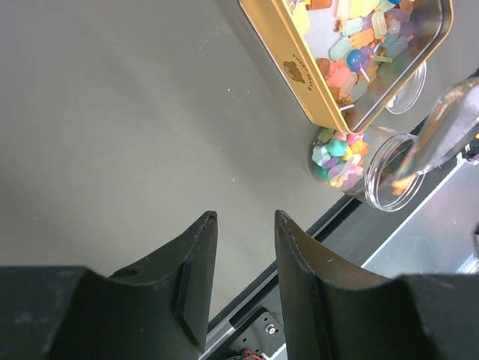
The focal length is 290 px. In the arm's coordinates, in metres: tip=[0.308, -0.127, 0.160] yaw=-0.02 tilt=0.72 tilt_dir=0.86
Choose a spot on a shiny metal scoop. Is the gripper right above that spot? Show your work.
Shiny metal scoop: at (451, 127)
Spot straight below the gripper: (170, 155)
Error right in the image ≈ 0.191 m
Error up in the image ≈ 0.030 m
Image right, in the arm's axes = (cos(yaw), sin(yaw)) = (cos(-0.02), sin(-0.02)) = (1.000, -0.020)
Image up, in the arm's axes = (-sin(yaw), cos(yaw)) = (0.020, 1.000)
Move = error right × image right + error up × image up = 0.191 × (1.000, -0.020) + 0.030 × (0.020, 1.000) = (0.192, 0.026) m
Target = tip + move = (0.308, -0.127) + (0.192, 0.026) = (0.500, -0.101) m
Distance to move = √(0.192² + 0.026²) = 0.194 m
Lined up (within 0.02 m)? 0.194 ≥ 0.02, so no
